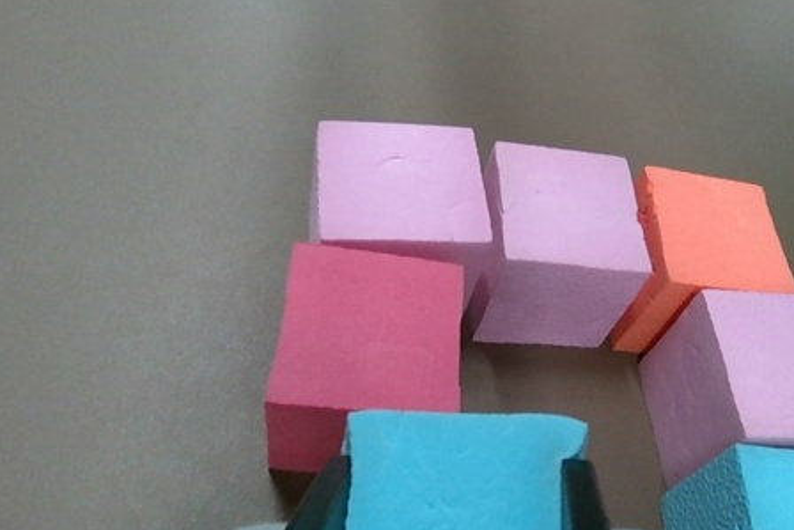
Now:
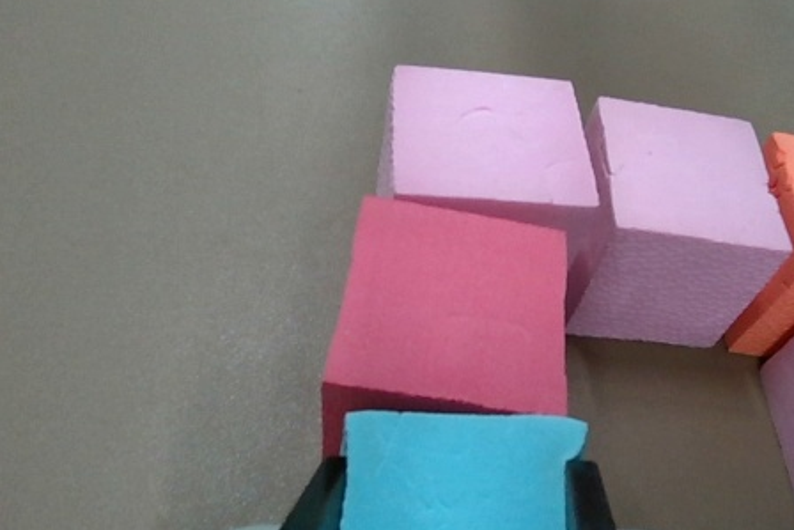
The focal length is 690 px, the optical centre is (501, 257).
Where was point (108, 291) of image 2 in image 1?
[75, 322]
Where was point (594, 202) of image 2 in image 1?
[488, 238]
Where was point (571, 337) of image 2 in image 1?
[477, 346]
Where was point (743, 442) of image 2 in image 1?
[622, 425]
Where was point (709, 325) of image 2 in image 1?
[594, 330]
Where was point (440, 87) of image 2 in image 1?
[358, 140]
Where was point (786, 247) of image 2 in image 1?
[647, 269]
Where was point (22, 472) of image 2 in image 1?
[12, 482]
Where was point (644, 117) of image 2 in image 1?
[534, 159]
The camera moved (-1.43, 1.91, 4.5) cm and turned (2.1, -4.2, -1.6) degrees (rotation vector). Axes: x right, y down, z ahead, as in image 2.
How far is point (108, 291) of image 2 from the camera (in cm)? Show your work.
Same point in image 1: (75, 322)
Lens distortion: small
With the camera's turn undone = (75, 322) rotated by (-2.1, 4.2, 1.6) degrees = (139, 334)
Shift in y = 334 − 291 = 43 px
Pixels from centre = 334 − 257 = 77 px
Depth = (focal length × move down − pixels from centre × move ahead) ÷ shift = (690 × 1.91 − 77 × 4.5) ÷ 43 = (1317.9 − 346.5) ÷ 43 = 971.4 ÷ 43 = 22.6 cm
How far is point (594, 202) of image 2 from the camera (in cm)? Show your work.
Same point in image 1: (488, 238)
Lens distortion: small
With the camera's turn undone = (488, 238) rotated by (-2.1, 4.2, 1.6) degrees = (539, 264)
Shift in y = 264 − 202 = 62 px
Pixels from centre = 264 − 257 = 7 px
Depth = (focal length × move down − pixels from centre × move ahead) ÷ shift = (690 × 1.91 − 7 × 4.5) ÷ 62 = (1317.9 − 31.5) ÷ 62 = 1286.4 ÷ 62 = 20.7 cm
